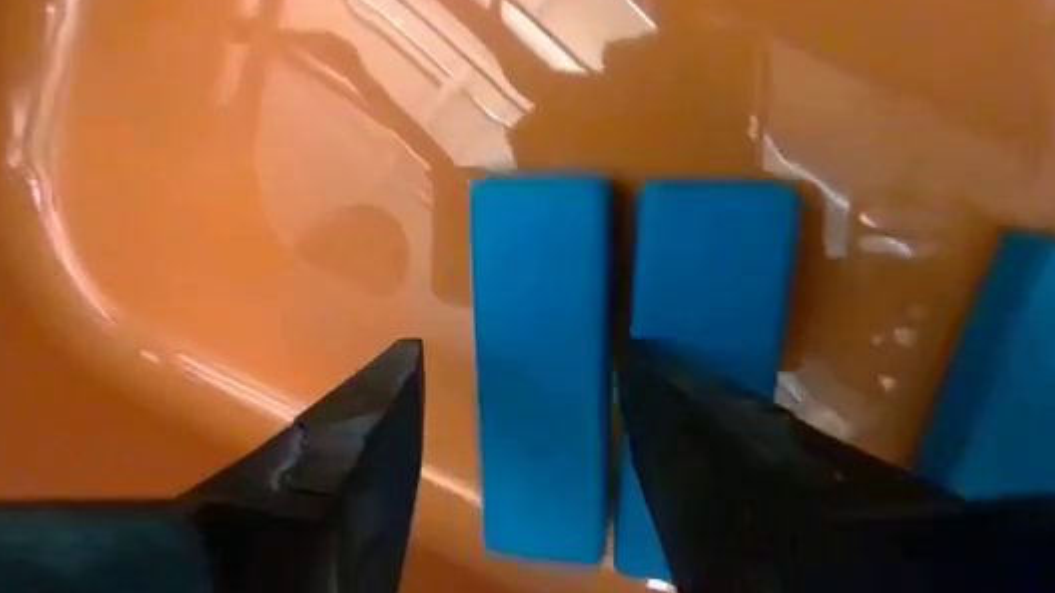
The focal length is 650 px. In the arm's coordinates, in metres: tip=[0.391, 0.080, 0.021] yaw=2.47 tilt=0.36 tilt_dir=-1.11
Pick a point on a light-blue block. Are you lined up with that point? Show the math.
Light-blue block: at (540, 218)
Where the gripper would land: (535, 351)
Error right in the image ≈ 0.000 m
Error up in the image ≈ 0.024 m
Image right, in the arm's axes = (cos(yaw), sin(yaw)) = (cos(2.47), sin(2.47)) = (-0.783, 0.622)
Image up, in the arm's axes = (-sin(yaw), cos(yaw)) = (-0.622, -0.783)
Move = error right × image right + error up × image up = 0.000 × (-0.783, 0.622) + 0.024 × (-0.622, -0.783) = (-0.015, -0.019) m
New position = tip + move = (0.391, 0.080) + (-0.015, -0.019) = (0.376, 0.061) m
Length of the move = √((-0.015)² + (-0.019)²) = 0.024 m
Lined up (within 0.02 m)? 0.024 ≥ 0.02, so no
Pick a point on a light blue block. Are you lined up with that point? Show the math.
Light blue block: at (1010, 428)
Where the gripper would land: (535, 351)
Error right in the image ≈ 0.073 m
Error up in the image ≈ -0.006 m
Image right, in the arm's axes = (cos(yaw), sin(yaw)) = (cos(2.47), sin(2.47)) = (-0.783, 0.622)
Image up, in the arm's axes = (-sin(yaw), cos(yaw)) = (-0.622, -0.783)
Move = error right × image right + error up × image up = 0.073 × (-0.783, 0.622) + (-0.006) × (-0.622, -0.783) = (-0.053, 0.050) m
New position = tip + move = (0.391, 0.080) + (-0.053, 0.050) = (0.338, 0.130) m
Length of the move = √((-0.053)² + 0.050²) = 0.073 m
Lined up (within 0.02 m)? 0.073 ≥ 0.02, so no
